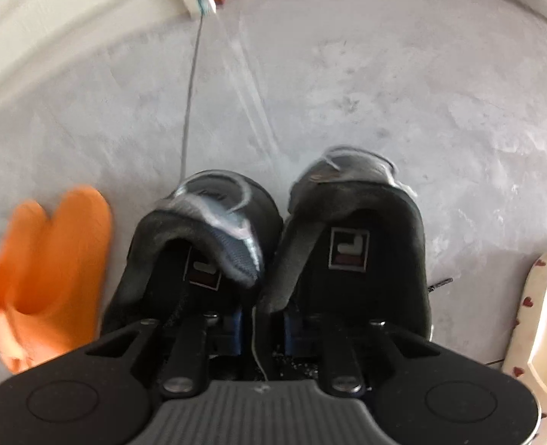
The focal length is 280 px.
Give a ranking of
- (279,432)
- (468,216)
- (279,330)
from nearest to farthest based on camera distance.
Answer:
(279,432) → (279,330) → (468,216)

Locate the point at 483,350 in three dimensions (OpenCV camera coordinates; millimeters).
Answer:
(195, 114, 189)

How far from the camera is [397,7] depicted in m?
0.267

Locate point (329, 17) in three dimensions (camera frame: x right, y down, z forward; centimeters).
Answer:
(6.9, -24.6, 27.1)

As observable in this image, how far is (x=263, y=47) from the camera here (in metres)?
0.272

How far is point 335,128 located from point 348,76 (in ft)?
0.218

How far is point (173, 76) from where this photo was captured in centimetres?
27.2

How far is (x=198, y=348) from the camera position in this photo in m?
0.069

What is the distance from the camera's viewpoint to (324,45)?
0.868 ft

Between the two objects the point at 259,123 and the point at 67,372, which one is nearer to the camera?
the point at 67,372

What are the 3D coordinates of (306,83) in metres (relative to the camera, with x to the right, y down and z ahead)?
(0.034, -0.138, 0.258)

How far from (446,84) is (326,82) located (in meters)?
0.135

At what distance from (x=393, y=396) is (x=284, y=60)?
0.989 feet

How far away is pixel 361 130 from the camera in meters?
0.241

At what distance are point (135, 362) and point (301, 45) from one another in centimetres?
31.6

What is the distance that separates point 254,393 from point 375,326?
50 mm

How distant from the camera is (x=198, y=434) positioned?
1.51 inches

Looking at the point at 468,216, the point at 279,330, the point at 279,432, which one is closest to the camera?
the point at 279,432

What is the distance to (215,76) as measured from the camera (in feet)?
0.885

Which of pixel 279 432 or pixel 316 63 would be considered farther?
pixel 316 63

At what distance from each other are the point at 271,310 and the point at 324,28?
1.022ft

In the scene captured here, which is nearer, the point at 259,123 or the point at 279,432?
the point at 279,432

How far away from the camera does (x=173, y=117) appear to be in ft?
0.863
